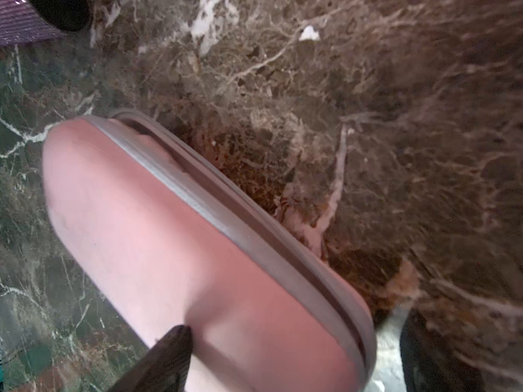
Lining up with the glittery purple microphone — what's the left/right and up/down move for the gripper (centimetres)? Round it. Left 17 cm, then up 11 cm
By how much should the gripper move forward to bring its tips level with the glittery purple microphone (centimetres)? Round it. 13 cm
